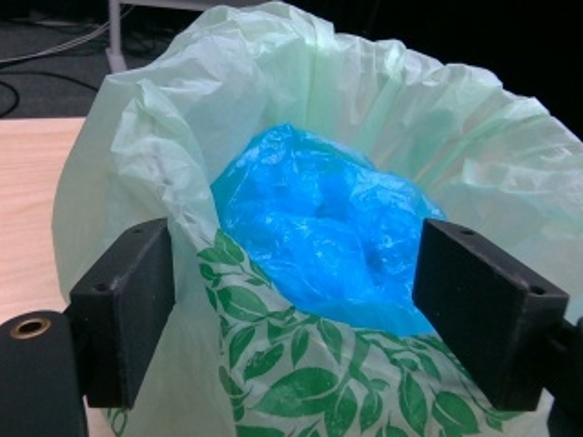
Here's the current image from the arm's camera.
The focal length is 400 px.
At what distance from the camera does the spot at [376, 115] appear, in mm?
202 mm or so.
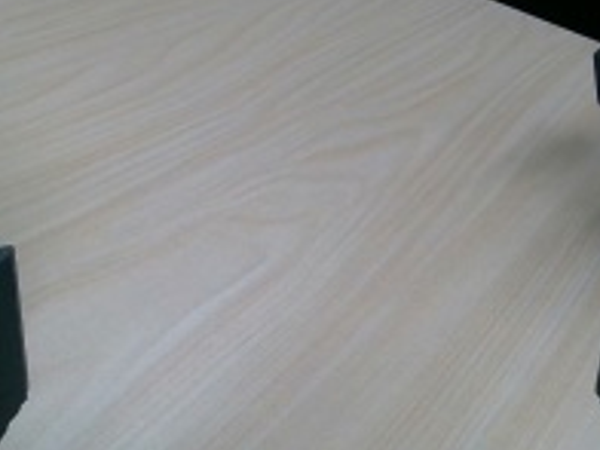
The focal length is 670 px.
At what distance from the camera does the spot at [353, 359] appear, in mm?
210 mm or so.
